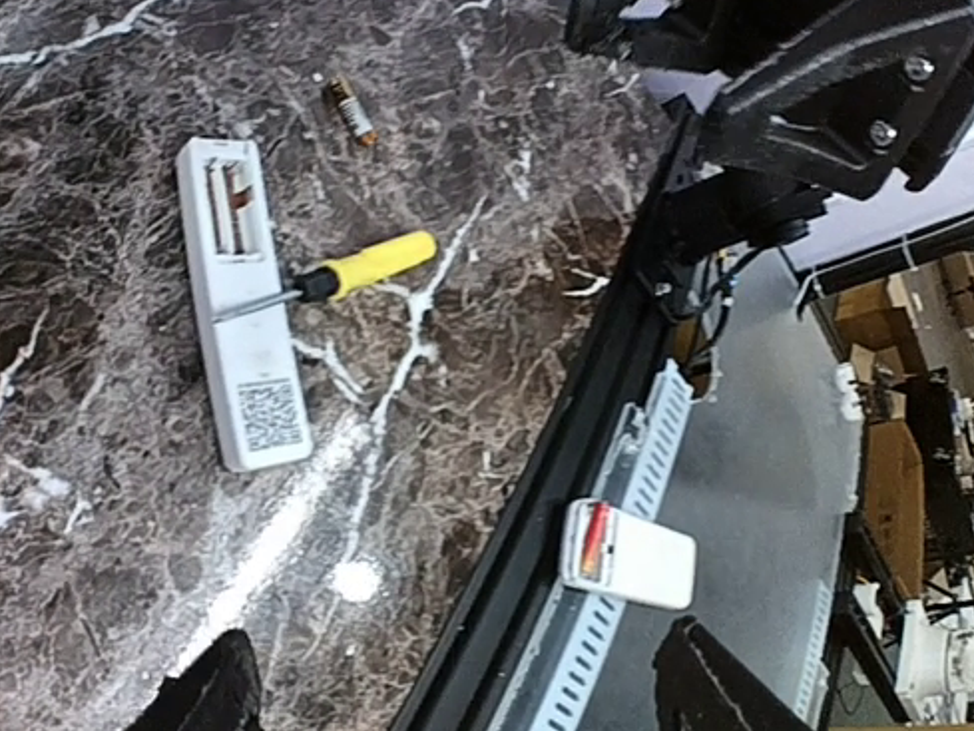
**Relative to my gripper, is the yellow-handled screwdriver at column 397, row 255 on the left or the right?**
Left

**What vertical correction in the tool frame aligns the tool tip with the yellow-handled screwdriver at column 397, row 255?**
Down: 1.3 inches

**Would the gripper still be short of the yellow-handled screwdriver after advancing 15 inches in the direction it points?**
No

